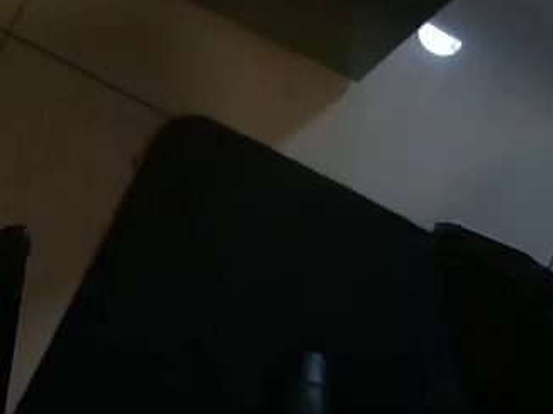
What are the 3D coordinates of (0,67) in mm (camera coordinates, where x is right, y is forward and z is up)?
(-287, 678, 146)

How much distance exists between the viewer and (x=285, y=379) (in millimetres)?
676

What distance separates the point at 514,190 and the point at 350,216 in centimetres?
16.6

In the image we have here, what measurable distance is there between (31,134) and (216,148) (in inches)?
7.57

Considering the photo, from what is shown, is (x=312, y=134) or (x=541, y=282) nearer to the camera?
(x=541, y=282)

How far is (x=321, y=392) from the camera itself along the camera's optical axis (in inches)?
26.47

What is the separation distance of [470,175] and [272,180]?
0.20 metres

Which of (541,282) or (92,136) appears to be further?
(92,136)

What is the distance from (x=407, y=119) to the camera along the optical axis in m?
0.70

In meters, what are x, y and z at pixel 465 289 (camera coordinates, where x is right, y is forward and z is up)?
(0.026, 0.100, -0.012)

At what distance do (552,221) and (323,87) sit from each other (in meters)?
0.26

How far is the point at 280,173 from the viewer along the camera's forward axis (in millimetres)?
694

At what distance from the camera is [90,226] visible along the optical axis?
677 mm

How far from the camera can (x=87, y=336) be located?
0.67 meters

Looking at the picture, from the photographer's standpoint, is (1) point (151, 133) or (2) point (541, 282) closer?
(2) point (541, 282)

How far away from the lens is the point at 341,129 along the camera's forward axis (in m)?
0.70

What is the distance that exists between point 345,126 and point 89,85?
26.6cm

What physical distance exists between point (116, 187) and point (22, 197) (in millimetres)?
98

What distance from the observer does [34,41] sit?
2.237 feet

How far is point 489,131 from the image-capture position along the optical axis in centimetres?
70.9

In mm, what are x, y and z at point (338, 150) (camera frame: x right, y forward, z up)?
(61, 699, 57)
